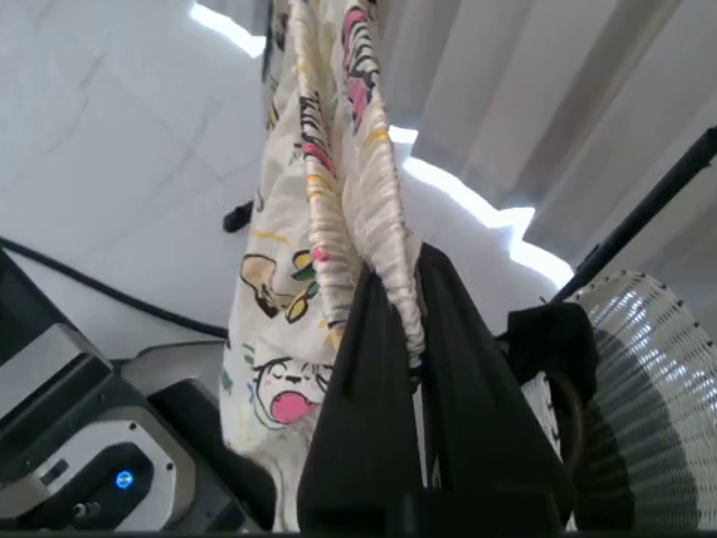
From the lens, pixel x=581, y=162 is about 109 centimeters away.
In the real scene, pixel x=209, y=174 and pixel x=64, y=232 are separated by 39 centimeters, point to point.
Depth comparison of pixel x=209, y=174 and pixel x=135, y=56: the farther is pixel x=135, y=56.
